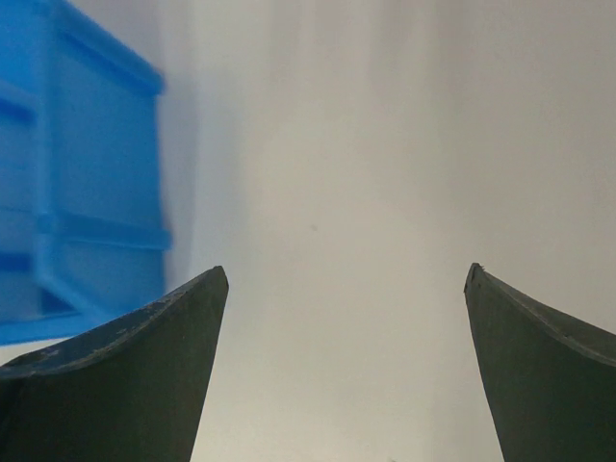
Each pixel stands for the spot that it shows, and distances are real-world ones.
Q1. Now find how far the point at [230, 20] is from the point at [288, 143]. Tell me briefly.
A1. Best guess: 11.8 cm.

Q2. How much further away from here is the point at [101, 72] than the point at [489, 141]? Tell me briefly.
A2. About 4.0 cm further away.

Q3. what depth is the point at [127, 243] at
Tell me briefly.
A3. The camera is 29.8 cm from the point at [127, 243].

Q4. Compute the depth of the point at [230, 20] in camera coordinates. Tell me briefly.
A4. Approximately 33.9 cm.

